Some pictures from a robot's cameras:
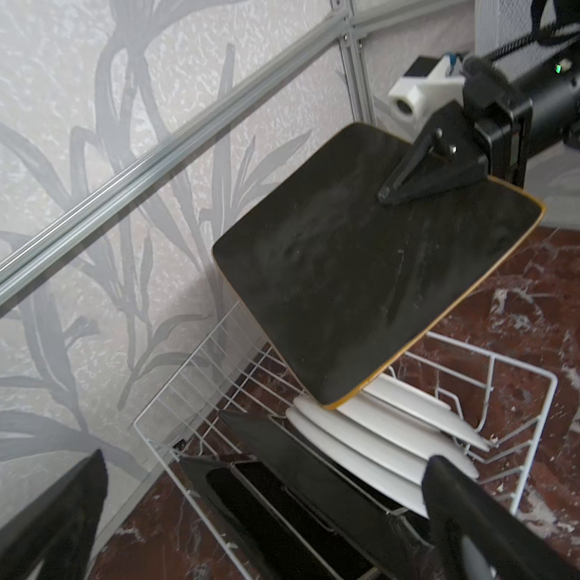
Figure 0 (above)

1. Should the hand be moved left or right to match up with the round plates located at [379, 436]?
right
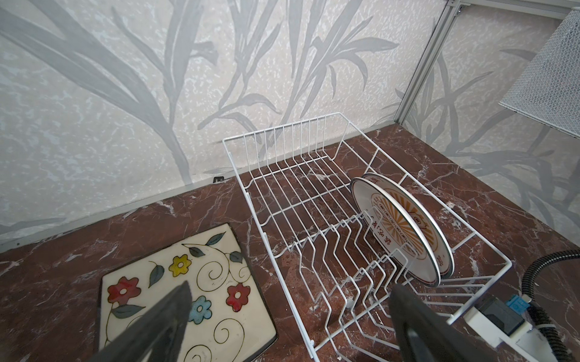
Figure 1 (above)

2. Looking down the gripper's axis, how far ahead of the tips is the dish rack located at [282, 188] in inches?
around 15.8 in
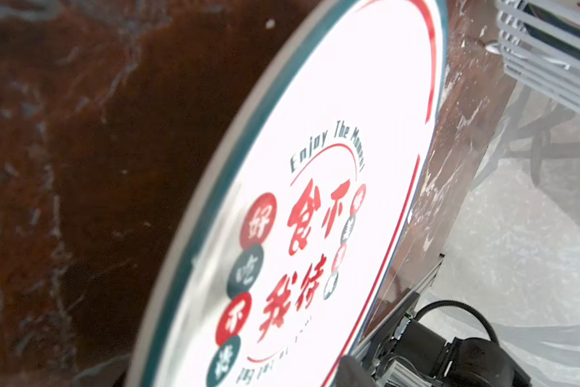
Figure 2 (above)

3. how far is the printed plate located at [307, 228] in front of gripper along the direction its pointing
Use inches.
around 2.0 in
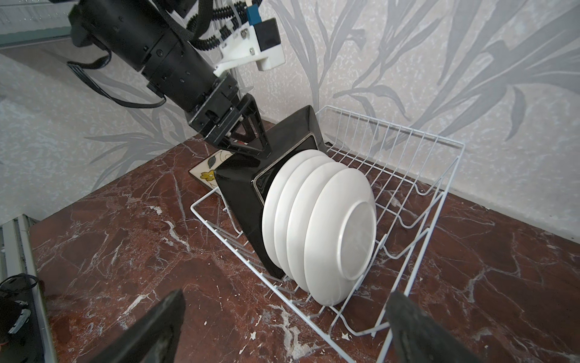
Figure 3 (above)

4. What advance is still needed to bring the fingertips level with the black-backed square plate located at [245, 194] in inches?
around 7.2 in
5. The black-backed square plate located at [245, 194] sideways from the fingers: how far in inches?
1.9 in left
